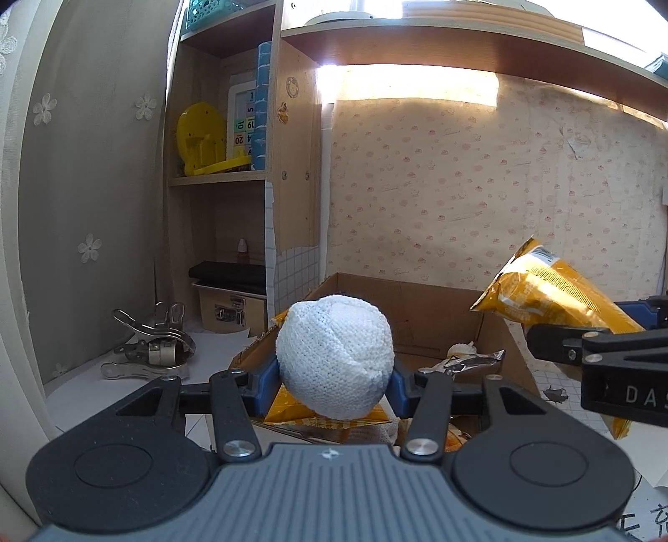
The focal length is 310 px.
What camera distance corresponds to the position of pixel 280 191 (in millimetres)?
365

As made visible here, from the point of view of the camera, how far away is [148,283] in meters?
0.429

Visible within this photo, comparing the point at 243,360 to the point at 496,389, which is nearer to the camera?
the point at 496,389

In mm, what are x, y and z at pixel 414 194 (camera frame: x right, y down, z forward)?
(119, -124, 413)

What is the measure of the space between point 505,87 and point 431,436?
44.5 cm

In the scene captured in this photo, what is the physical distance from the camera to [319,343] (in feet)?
0.374

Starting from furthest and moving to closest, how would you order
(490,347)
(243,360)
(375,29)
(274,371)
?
(490,347), (375,29), (243,360), (274,371)

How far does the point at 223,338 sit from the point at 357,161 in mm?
337

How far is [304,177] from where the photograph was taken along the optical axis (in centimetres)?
41.5

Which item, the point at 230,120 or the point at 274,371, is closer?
the point at 274,371

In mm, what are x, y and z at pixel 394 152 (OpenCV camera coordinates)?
(92, -184, 406)

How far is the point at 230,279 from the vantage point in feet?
1.487

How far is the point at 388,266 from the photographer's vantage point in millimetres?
456

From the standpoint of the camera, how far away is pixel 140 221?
367 mm

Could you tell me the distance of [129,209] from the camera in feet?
1.115

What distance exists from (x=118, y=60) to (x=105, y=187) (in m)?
0.161

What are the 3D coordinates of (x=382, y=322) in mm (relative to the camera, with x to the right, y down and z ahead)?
(21, 17, 126)

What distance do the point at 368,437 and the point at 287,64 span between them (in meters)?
0.410

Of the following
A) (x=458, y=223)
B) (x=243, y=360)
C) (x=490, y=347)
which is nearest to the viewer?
(x=243, y=360)

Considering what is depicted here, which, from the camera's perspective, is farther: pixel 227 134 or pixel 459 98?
pixel 227 134

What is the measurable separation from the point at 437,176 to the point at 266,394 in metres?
0.385

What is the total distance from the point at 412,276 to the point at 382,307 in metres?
0.065

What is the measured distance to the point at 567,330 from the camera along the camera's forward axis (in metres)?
0.110
